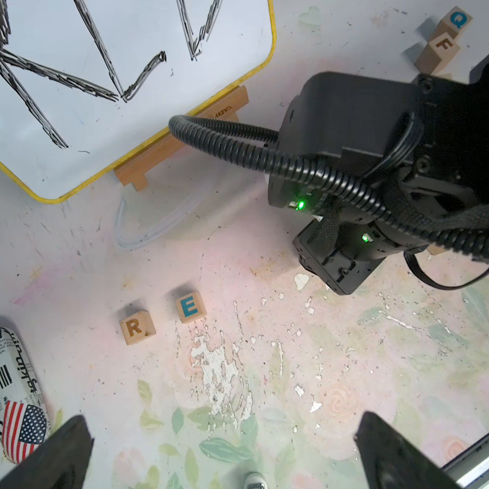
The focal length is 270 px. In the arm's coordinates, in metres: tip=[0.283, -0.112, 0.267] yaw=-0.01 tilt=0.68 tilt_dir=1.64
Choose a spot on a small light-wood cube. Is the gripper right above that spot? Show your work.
Small light-wood cube: pixel (192, 311)
Spot straight below the gripper: (236, 348)
Offset right in the picture: about -0.051 m
Offset up in the picture: about 0.041 m
Picture right, in the arm's axes = (cos(yaw), sin(yaw)) = (cos(-0.01), sin(-0.01)) = (1.000, -0.010)
Picture up, in the arm's axes = (-sin(yaw), cos(yaw)) = (0.010, 1.000)
Move = offset right * picture right + offset up * picture up = -0.051 * (1.000, -0.010) + 0.041 * (0.010, 1.000) = (-0.051, 0.042) m
New position = tip + move = (0.283, -0.112) + (-0.051, 0.042) = (0.232, -0.070) m
Length of the move = sqrt((-0.051)^2 + 0.042^2) = 0.066 m
Lined up (within 0.02 m)? 0.066 >= 0.02, so no
